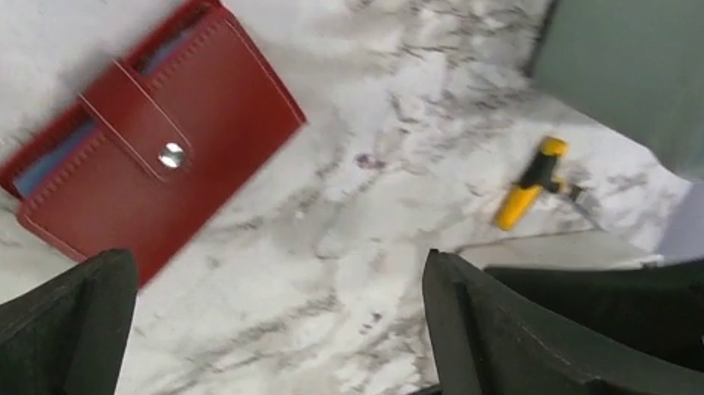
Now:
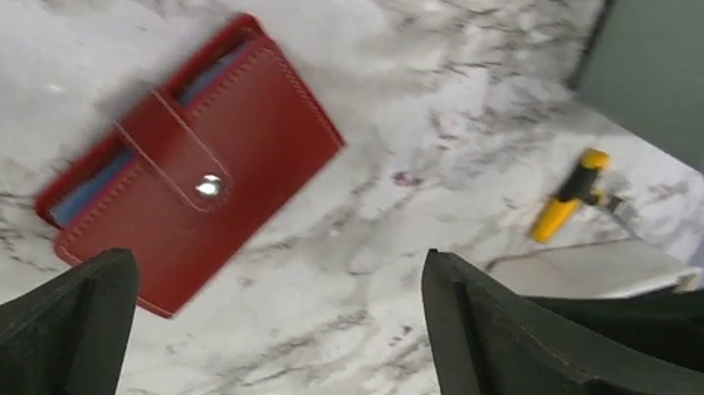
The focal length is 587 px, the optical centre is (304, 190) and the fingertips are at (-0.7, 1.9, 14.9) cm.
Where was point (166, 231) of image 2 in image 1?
[129, 204]
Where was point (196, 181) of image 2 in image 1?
[158, 150]
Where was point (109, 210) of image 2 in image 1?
[72, 180]
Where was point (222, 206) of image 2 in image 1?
[186, 178]
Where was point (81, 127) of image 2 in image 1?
[43, 97]
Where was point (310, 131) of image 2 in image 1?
[271, 105]
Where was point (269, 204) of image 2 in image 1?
[233, 179]
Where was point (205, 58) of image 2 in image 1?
[165, 32]
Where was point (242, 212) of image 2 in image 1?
[205, 185]
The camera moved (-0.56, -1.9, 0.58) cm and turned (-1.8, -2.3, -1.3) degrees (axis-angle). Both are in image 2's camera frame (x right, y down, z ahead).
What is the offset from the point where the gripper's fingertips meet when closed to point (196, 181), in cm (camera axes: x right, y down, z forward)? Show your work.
Match in image 1: (158, 150)
Lens distortion: small
With the camera's turn undone = (158, 150) rotated by (1.8, 2.3, 1.3) degrees = (184, 129)
Parallax in y = 129 - 181 = -52 px
Pixels from centre = 129 - 190 = -61 px
Depth = (focal length * move down - pixels from centre * move ahead) / parallax = (587 * (-1.9) - (-61) * 0.58) / (-52) = (-1115.3 - (-35.38)) / (-52) = -1079.92 / (-52) = 20.8 cm
Right of the camera = (x - centre x) * depth / focal length = (196 - 304) * 20.8 / 587 = -3.8 cm
Down from the camera = (y - centre y) * depth / focal length = (181 - 190) * 20.8 / 587 = -0.3 cm
From the fingertips = (right, down, depth) - fingertips = (-3.8, -0.3, 20.8) - (-0.7, 1.9, 14.9) = (-3.1, -2.2, 5.9) cm
Between the fingers? no
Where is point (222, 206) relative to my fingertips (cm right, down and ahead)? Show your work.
Match in image 1: (186, 178)
Lens distortion: small
With the camera's turn undone = (186, 178) rotated by (1.8, 2.3, 1.3) degrees = (211, 157)
Parallax in y = 157 - 206 = -49 px
Pixels from centre = 157 - 190 = -33 px
Depth = (focal length * move down - pixels from centre * move ahead) / parallax = (587 * (-1.9) - (-33) * 0.58) / (-49) = (-1115.3 - (-19.14)) / (-49) = -1096.16 / (-49) = 22.4 cm
Right of the camera = (x - centre x) * depth / focal length = (222 - 304) * 22.4 / 587 = -3.1 cm
Down from the camera = (y - centre y) * depth / focal length = (206 - 190) * 22.4 / 587 = 0.6 cm
From the fingertips = (right, down, depth) - fingertips = (-3.1, 0.6, 22.4) - (-0.7, 1.9, 14.9) = (-2.4, -1.3, 7.5) cm
Between the fingers? no
